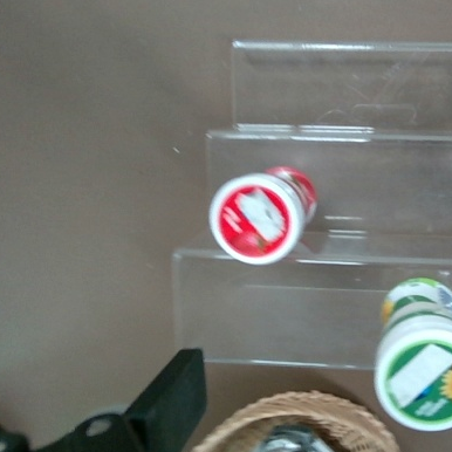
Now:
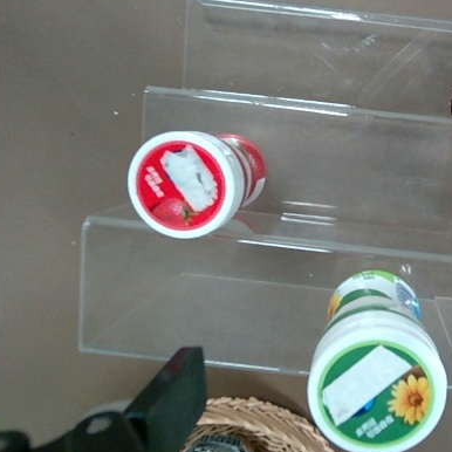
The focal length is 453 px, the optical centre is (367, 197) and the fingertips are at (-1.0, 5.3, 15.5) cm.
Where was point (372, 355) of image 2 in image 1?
[426, 351]
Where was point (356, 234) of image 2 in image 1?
[398, 245]
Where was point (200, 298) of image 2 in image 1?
[272, 309]
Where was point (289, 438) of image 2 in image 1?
[352, 424]
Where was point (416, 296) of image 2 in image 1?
out of view
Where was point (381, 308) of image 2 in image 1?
[428, 312]
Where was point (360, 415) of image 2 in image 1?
[419, 399]
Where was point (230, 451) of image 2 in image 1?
[300, 437]
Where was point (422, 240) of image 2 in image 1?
out of view
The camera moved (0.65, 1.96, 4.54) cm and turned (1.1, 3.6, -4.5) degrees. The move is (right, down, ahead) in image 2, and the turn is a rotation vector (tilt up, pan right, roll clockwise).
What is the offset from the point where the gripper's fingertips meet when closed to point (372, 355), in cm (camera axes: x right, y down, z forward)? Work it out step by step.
Same point in image 1: (426, 351)
Lens distortion: small
Without the rotation = (426, 351) rotated by (-1.1, -3.6, 4.5) degrees = (385, 363)
Shift in x = 385 - 372 = 13 px
Pixels from centre = 385 - 367 = 18 px
Depth = (focal length * move right - pixels from centre * move ahead) / shift = (453 * 0.65 - 18 * 4.54) / 13 = (294.45 - 81.72) / 13 = 212.73 / 13 = 16.4 cm
Right of the camera = (x - centre x) * depth / focal length = (372 - 367) * 16.4 / 453 = 0.2 cm
Down from the camera = (y - centre y) * depth / focal length = (355 - 197) * 16.4 / 453 = 5.7 cm
Offset = (right, down, depth) - fingertips = (0.2, 5.7, 16.4) - (-1.0, 5.3, 15.5) = (1.2, 0.4, 0.9) cm
Is that point where the fingertips would close? maybe
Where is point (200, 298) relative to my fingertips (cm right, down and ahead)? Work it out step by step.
Same point in image 1: (272, 309)
Lens distortion: small
Without the rotation = (272, 309) rotated by (-1.1, -3.6, 4.5) degrees = (232, 311)
Shift in x = 232 - 200 = 32 px
Pixels from centre = 232 - 367 = -135 px
Depth = (focal length * move right - pixels from centre * move ahead) / shift = (453 * 0.65 - (-135) * 4.54) / 32 = (294.45 - (-612.9)) / 32 = 907.35 / 32 = 28.4 cm
Right of the camera = (x - centre x) * depth / focal length = (200 - 367) * 28.4 / 453 = -10.5 cm
Down from the camera = (y - centre y) * depth / focal length = (298 - 197) * 28.4 / 453 = 6.3 cm
Offset = (right, down, depth) - fingertips = (-10.5, 6.3, 28.4) - (-1.0, 5.3, 15.5) = (-9.5, 1.0, 12.9) cm
Is that point where the fingertips would close? no
